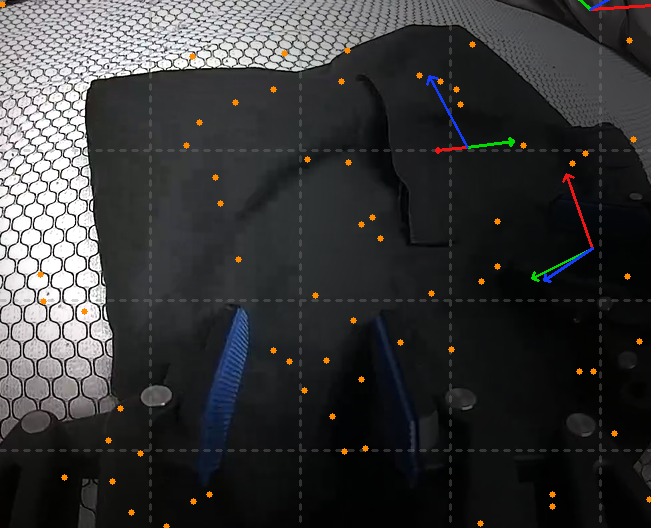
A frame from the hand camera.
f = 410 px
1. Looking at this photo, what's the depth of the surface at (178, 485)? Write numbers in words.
Seven centimetres
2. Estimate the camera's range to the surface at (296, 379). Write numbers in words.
Fourteen centimetres
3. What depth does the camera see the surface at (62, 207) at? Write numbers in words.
Seventeen centimetres
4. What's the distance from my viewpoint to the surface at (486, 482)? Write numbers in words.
Six centimetres
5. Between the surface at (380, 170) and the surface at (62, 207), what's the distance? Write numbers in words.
Sixteen centimetres
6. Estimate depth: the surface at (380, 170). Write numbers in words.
Twenty centimetres
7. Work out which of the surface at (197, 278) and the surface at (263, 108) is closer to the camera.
The surface at (197, 278)
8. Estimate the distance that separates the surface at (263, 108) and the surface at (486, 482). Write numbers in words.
Nineteen centimetres
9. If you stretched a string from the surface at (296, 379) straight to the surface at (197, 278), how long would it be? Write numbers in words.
Five centimetres
